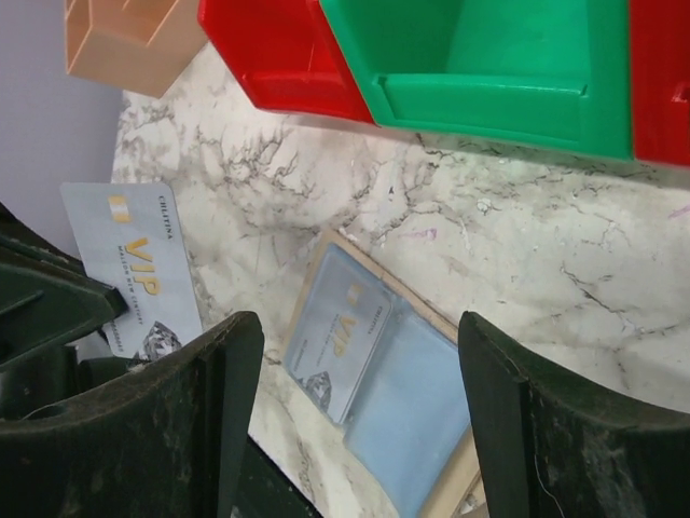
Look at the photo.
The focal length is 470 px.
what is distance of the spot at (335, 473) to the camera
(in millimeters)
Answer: 290 mm.
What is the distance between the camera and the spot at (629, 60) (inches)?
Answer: 4.8 in.
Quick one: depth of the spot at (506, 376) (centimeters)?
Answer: 9.1 cm.
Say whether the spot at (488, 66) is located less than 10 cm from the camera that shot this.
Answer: Nope.
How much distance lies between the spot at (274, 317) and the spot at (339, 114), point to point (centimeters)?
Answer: 15.9 cm.
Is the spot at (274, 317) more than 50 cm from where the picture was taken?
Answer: Nope.
